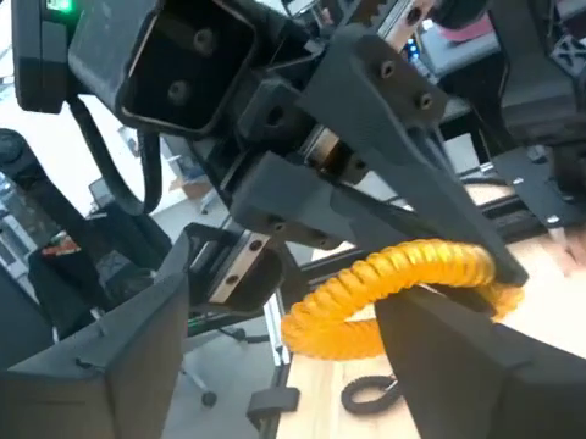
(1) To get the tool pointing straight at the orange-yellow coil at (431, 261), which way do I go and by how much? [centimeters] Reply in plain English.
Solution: 3.1 centimetres to the right and 1.6 centimetres up, then it's aligned.
